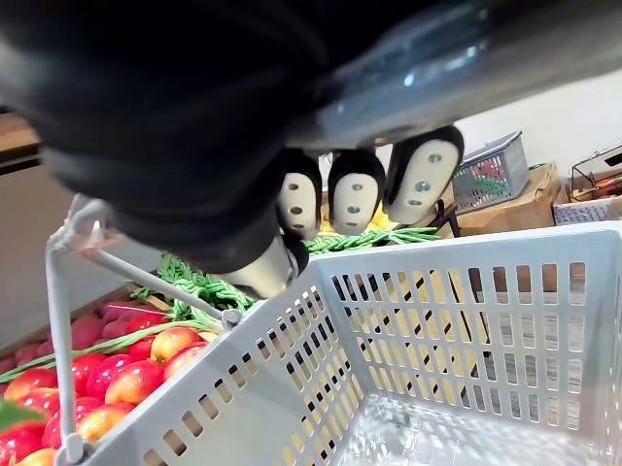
Input: For this image, is the spot at (264, 268) less than 19 cm away from the camera? (yes/no)
Output: Yes
Input: The spot at (157, 248) — depth?
Output: Approximately 7.3 cm.
Input: Along the viewing direction, how far away is the spot at (96, 207)?
Output: 12.8 cm.
Input: Can you tell if the spot at (359, 421) is more than 50 cm away from the camera? (yes/no)
Output: No
Input: The spot at (535, 273) vs the spot at (319, 388), which is nearer the lens?
Output: Pretty sure it's the spot at (535, 273).
Input: Can you tell how far the spot at (328, 277) is from the camera?
Output: Around 32.0 cm.
